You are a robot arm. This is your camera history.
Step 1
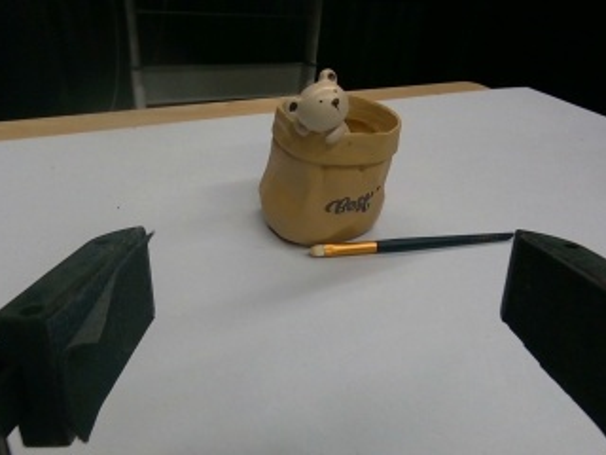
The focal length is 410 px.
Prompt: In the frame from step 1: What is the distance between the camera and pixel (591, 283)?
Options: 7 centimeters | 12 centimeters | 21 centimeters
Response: 7 centimeters

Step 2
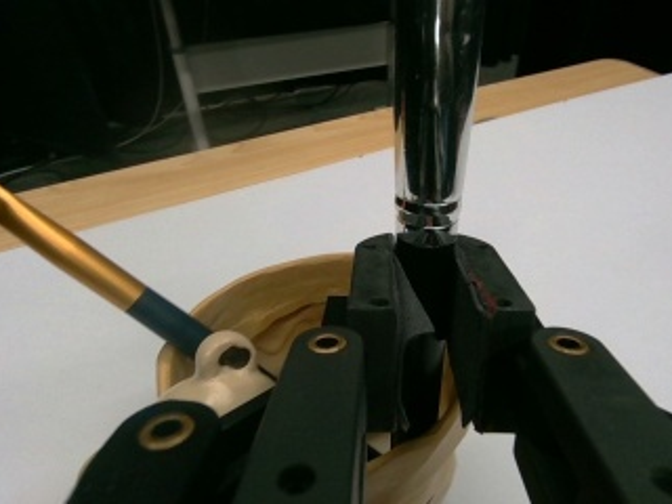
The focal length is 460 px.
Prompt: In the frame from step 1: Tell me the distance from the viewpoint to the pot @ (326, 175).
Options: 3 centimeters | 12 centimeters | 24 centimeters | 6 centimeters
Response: 24 centimeters

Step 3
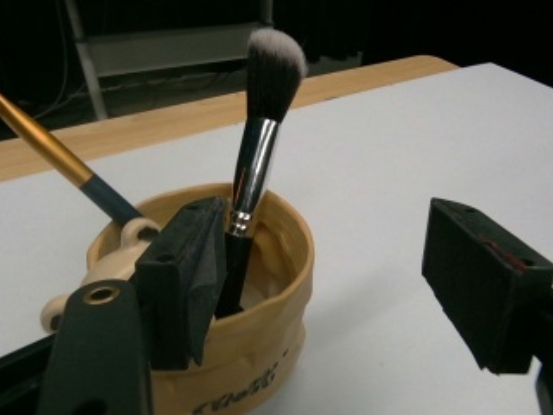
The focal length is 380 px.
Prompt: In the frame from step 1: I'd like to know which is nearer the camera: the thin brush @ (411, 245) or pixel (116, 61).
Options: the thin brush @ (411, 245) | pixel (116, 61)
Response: the thin brush @ (411, 245)

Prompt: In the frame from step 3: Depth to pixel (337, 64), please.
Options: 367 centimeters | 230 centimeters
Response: 230 centimeters

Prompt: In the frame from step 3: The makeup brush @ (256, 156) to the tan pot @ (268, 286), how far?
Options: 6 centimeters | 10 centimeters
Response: 6 centimeters

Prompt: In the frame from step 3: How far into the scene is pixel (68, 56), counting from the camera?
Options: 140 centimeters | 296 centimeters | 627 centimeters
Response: 140 centimeters

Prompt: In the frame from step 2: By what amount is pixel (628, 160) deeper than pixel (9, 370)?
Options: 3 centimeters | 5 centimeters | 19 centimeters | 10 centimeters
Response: 10 centimeters

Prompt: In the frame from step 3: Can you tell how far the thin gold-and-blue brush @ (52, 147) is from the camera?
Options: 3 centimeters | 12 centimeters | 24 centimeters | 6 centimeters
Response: 12 centimeters

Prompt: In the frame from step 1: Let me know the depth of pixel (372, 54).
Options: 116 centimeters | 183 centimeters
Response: 183 centimeters

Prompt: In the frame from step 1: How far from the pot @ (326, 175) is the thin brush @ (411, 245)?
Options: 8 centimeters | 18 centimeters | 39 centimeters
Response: 8 centimeters

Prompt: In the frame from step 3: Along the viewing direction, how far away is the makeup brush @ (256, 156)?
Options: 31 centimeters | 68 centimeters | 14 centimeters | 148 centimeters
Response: 14 centimeters

